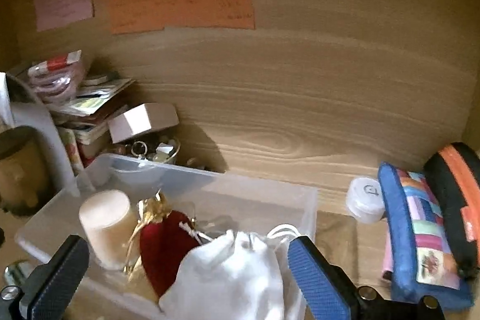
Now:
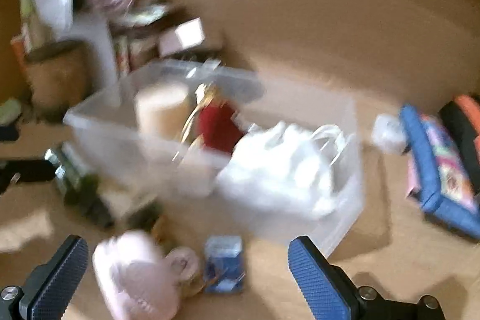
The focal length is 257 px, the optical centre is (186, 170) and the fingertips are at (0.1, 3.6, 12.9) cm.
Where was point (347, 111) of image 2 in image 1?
[308, 203]
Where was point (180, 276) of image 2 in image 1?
out of view
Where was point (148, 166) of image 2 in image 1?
[95, 287]
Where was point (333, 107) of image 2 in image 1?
[293, 199]
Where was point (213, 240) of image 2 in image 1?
out of view
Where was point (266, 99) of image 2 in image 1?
[220, 194]
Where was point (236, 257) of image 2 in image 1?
out of view
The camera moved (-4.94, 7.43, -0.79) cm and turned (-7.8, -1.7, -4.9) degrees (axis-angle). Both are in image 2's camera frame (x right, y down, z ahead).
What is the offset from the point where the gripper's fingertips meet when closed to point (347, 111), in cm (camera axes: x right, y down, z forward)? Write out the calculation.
Same point in image 1: (308, 203)
Lens distortion: too large to triangulate
Estimated depth ≈ 22.9 cm
Right of the camera ≈ 17.0 cm
Down from the camera ≈ -6.3 cm
Offset = (right, down, depth) - fingertips = (17.0, -6.3, 22.9) - (0.1, 3.6, 12.9) = (16.9, -9.9, 10.0) cm
Would the fingertips close on that exact spot? no
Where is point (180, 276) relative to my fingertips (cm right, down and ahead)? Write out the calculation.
Same point in image 1: out of view, so can't triangulate
Estimated depth ≈ 15.7 cm
Right of the camera ≈ -0.4 cm
Down from the camera ≈ 6.8 cm
Offset = (right, down, depth) - fingertips = (-0.4, 6.8, 15.7) - (0.1, 3.6, 12.9) = (-0.5, 3.2, 2.8) cm
Would the fingertips close on that exact spot? no
